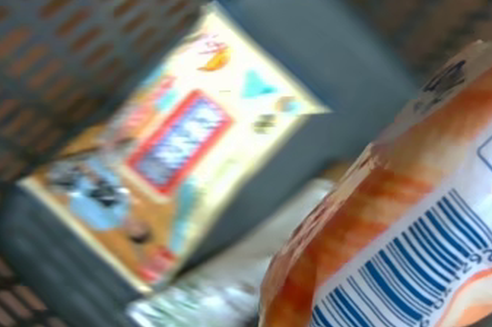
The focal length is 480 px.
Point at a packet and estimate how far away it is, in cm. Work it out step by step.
Location: (140, 183)
Edge pixels: (86, 239), (266, 52)
Apparent size = √((266 - 86)² + (239 - 52)²) = 260 px
Real size ≈ 21.3 cm
Distance = focal length × real size / apparent size = 480 × 21.3 / 260 = 39.3 cm
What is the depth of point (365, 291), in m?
0.067
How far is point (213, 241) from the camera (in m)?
0.401
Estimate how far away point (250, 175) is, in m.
0.415
